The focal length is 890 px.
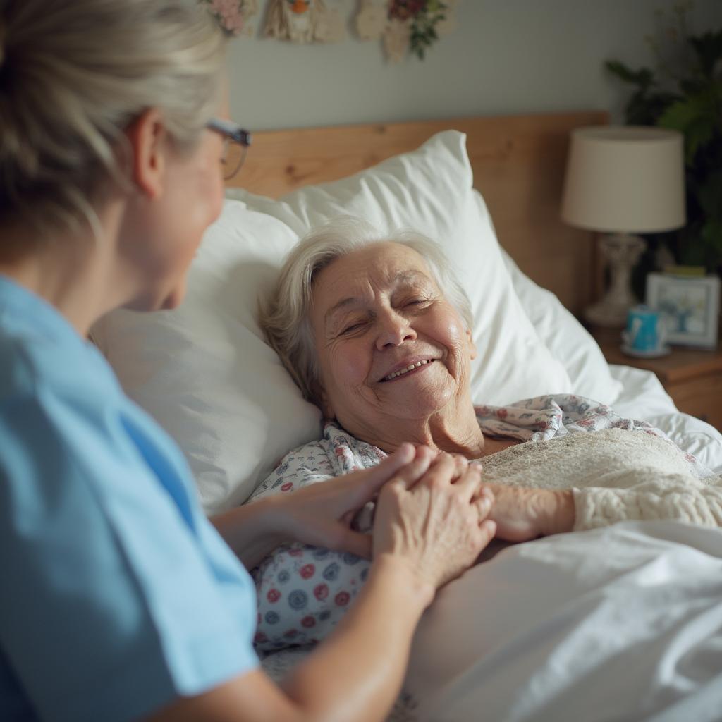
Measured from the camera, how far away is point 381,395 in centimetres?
153

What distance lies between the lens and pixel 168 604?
681 mm

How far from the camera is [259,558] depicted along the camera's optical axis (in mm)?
1268

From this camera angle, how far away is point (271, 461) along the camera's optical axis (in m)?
1.55

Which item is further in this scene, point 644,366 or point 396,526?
point 644,366

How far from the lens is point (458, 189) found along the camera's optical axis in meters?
2.14

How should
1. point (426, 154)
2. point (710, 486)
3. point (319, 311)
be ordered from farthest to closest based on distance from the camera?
point (426, 154) → point (319, 311) → point (710, 486)

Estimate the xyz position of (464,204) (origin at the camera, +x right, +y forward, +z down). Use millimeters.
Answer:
(249, 2143, -376)

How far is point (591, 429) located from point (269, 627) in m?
0.71

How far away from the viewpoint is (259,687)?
0.74m

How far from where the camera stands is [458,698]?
100 cm

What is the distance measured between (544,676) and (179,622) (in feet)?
1.47

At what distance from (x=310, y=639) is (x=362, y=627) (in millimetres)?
367

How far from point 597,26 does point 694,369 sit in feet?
4.20

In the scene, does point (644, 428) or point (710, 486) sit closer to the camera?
point (710, 486)

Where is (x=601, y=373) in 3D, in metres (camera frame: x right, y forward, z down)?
(0.61, 2.27, 0.03)

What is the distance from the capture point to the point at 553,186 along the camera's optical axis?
121 inches

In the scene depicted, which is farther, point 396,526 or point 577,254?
point 577,254

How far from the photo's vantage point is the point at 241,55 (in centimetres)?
240

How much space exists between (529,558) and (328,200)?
3.75ft

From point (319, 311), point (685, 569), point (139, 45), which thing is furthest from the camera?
point (319, 311)

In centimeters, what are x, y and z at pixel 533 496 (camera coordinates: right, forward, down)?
(24, 124, 19)

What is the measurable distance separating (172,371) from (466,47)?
1760mm
